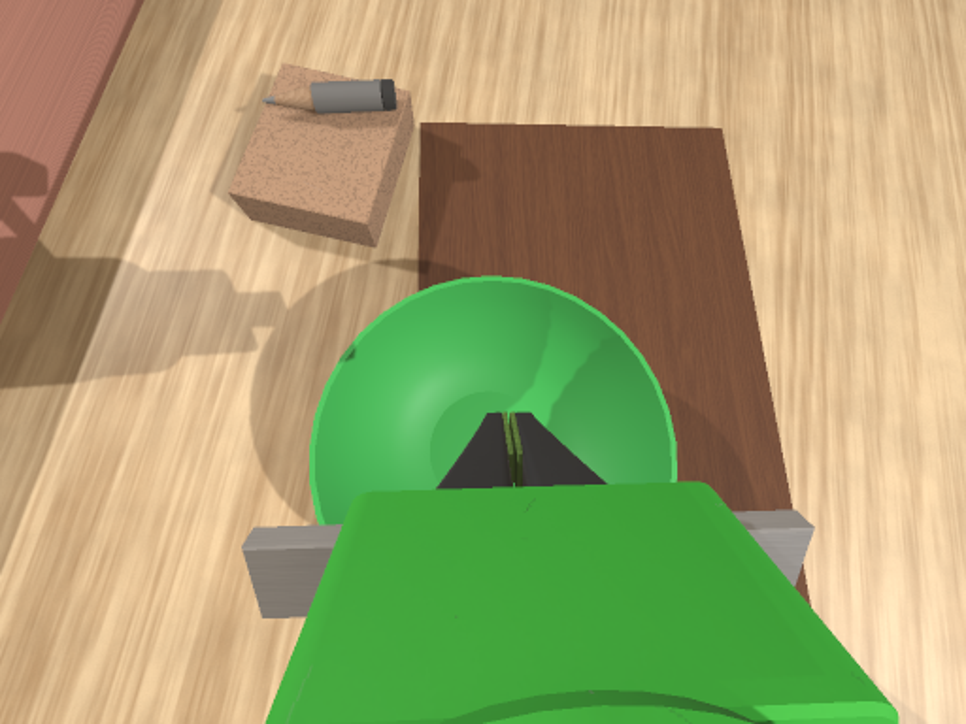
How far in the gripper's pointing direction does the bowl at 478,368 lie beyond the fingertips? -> Approximately 6 in.
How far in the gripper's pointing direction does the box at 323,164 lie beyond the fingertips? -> Approximately 8 in.
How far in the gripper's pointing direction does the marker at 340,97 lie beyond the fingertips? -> Approximately 9 in.
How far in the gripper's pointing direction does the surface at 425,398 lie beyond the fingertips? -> Approximately 6 in.
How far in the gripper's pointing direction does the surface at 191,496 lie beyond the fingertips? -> Approximately 4 in.
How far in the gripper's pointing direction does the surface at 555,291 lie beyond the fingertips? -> Approximately 5 in.
